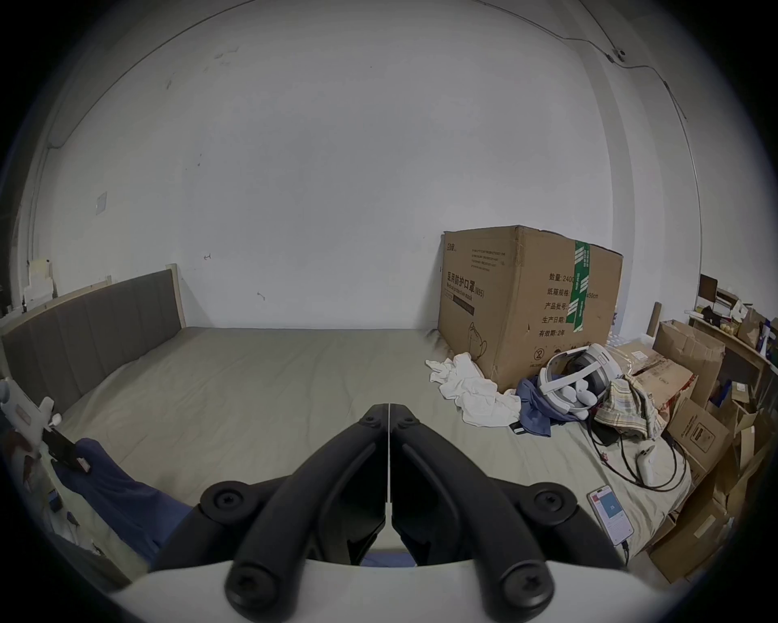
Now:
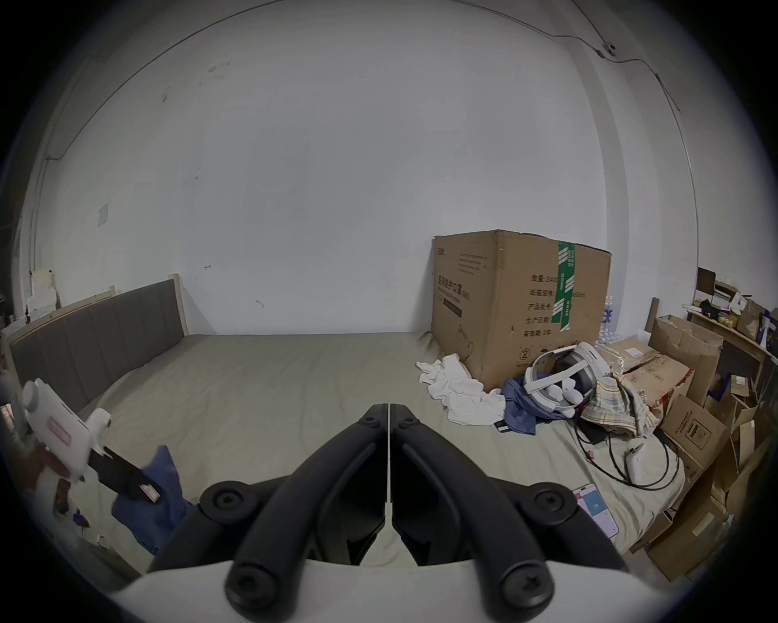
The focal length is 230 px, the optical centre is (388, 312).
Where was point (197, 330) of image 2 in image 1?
[195, 323]
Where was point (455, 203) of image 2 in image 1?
[466, 199]
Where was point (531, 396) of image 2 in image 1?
[547, 397]
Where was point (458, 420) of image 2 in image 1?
[473, 421]
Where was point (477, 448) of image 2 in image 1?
[494, 450]
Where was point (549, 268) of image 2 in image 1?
[566, 267]
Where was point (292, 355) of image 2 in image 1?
[295, 350]
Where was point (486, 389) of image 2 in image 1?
[501, 390]
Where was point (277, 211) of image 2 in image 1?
[282, 201]
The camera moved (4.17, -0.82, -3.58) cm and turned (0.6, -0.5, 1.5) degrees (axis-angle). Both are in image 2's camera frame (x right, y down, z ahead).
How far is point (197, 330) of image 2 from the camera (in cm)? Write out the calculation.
In image 1: (195, 323)
Lens distortion: too large to triangulate
Estimated depth ≈ 111.4 cm
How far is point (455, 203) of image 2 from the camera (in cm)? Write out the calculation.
In image 1: (466, 199)
Lens distortion: too large to triangulate
Estimated depth ≈ 106.9 cm
